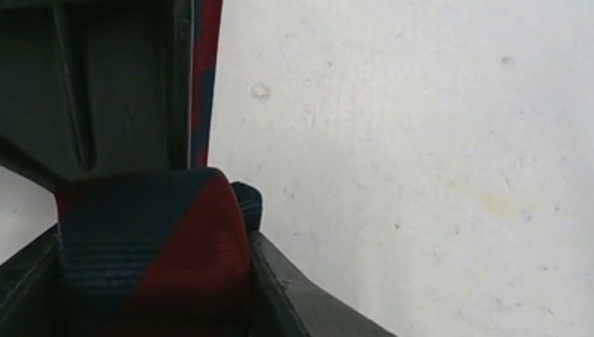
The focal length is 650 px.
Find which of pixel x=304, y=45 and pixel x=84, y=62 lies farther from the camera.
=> pixel x=304, y=45
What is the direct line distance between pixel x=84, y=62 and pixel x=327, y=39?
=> around 10.9 centimeters
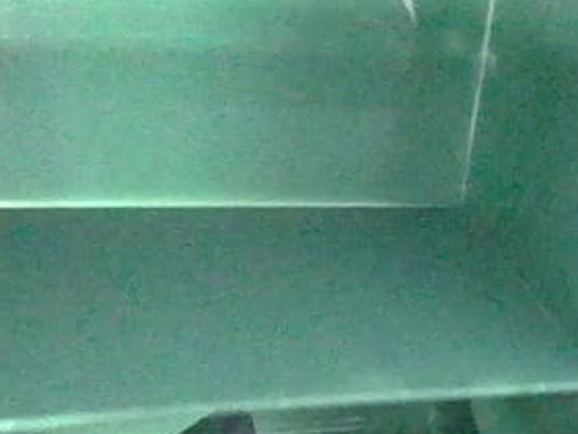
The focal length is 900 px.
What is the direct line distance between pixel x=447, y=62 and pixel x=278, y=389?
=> around 7.9 centimeters
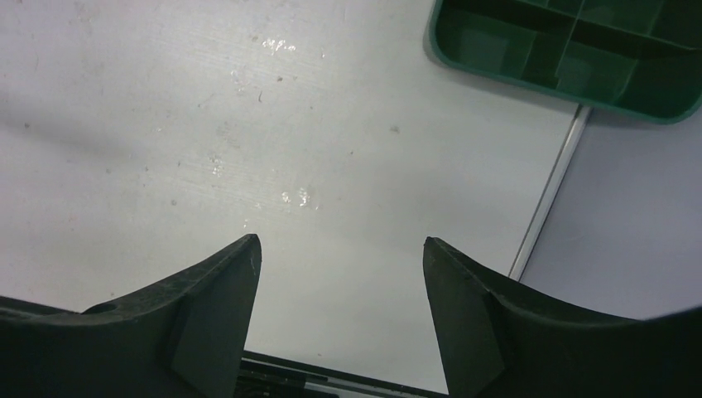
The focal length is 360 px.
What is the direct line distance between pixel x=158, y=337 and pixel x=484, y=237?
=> around 40.2 centimeters
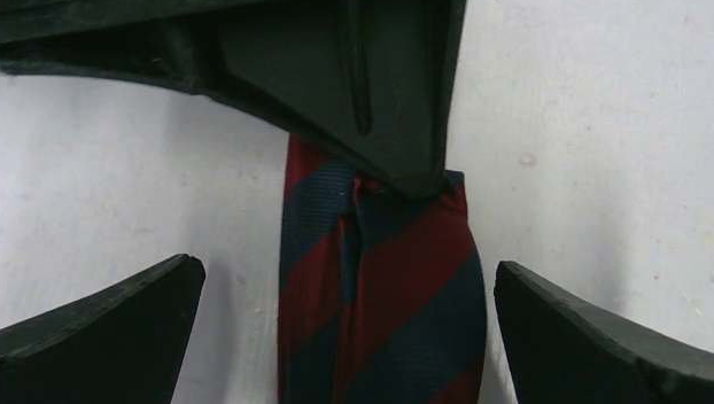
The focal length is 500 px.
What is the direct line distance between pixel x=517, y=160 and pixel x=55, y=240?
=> around 16.5 centimeters
